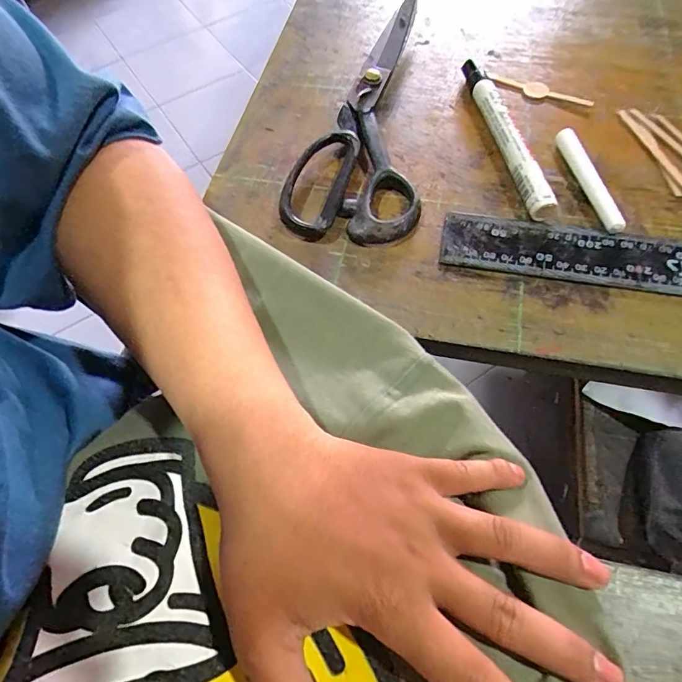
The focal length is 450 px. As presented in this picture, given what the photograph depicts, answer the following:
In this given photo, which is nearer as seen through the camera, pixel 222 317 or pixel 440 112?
pixel 222 317

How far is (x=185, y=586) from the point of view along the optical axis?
0.185m

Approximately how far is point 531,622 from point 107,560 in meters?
0.166

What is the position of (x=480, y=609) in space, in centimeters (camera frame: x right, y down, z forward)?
(5.0, 9.5, 16.1)

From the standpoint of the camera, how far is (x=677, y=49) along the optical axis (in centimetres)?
36.2

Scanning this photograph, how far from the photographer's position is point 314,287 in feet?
0.822

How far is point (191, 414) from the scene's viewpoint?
0.179 metres

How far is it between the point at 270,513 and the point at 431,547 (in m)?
0.061

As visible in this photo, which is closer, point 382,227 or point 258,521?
point 258,521

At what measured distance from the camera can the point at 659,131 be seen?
0.997 ft

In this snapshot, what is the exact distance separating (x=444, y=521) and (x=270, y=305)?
14.4cm

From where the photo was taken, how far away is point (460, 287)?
253mm

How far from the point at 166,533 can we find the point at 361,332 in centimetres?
13.1

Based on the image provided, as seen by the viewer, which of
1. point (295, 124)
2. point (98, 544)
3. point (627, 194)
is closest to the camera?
point (98, 544)

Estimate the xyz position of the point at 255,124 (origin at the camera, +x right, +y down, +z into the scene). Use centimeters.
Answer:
(-6.2, -15.6, 32.7)

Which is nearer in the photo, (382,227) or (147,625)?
(147,625)

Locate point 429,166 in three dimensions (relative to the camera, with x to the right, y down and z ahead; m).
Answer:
(0.059, -0.116, 0.302)

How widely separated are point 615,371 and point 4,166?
11.52 inches

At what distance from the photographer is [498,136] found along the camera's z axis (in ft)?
0.993

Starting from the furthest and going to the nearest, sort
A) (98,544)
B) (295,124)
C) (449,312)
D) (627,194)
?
(295,124)
(627,194)
(449,312)
(98,544)

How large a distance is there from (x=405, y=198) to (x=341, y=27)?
20.9cm

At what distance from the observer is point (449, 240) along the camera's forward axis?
0.267 meters

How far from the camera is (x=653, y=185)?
28.7 cm
